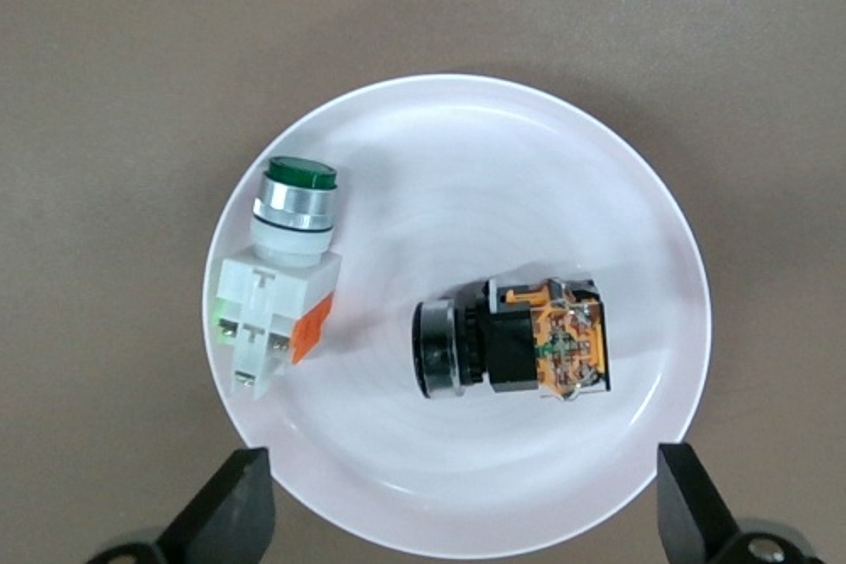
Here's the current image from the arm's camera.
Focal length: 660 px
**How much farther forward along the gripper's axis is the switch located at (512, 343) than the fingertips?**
6.1 centimeters in the pointing direction.

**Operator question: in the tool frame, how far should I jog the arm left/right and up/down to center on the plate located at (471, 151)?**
Shift 0.1 centimeters to the left and 7.5 centimeters up.

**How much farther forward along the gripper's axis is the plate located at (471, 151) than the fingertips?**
8.1 centimeters in the pointing direction.

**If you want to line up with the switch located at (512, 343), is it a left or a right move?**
Right.

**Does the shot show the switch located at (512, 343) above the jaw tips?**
Yep.

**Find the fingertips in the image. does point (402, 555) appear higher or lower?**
Point (402, 555) is lower in the image.

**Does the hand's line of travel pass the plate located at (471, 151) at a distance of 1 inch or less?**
Nope.

